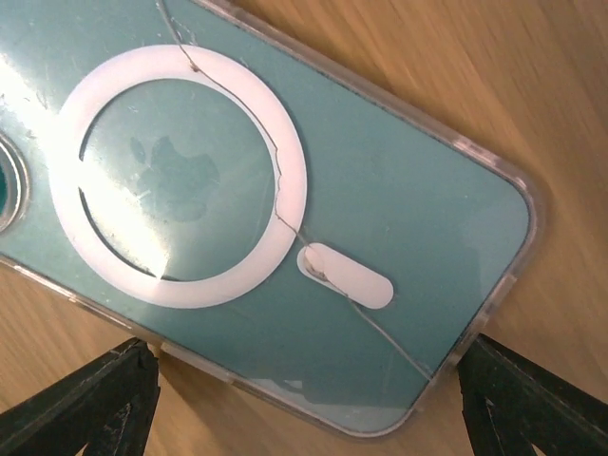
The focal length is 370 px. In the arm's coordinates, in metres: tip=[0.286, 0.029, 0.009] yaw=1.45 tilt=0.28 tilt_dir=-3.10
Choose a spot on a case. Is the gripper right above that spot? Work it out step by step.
Case: at (169, 184)
Going straight down, the gripper lands at: (307, 357)
Gap right in the image ~ -0.032 m
Gap up in the image ~ 0.045 m
Image right, in the arm's axes = (cos(yaw), sin(yaw)) = (cos(1.45), sin(1.45)) = (0.121, 0.993)
Image up, in the arm's axes = (-sin(yaw), cos(yaw)) = (-0.993, 0.121)
Move = gap right * image right + gap up * image up = -0.032 * (0.121, 0.993) + 0.045 * (-0.993, 0.121) = (-0.049, -0.026) m
New position = tip + move = (0.286, 0.029) + (-0.049, -0.026) = (0.237, 0.003) m
Length of the move = sqrt((-0.049)**2 + (-0.026)**2) = 0.055 m
Lined up (within 0.02 m)? 0.055 >= 0.02, so no
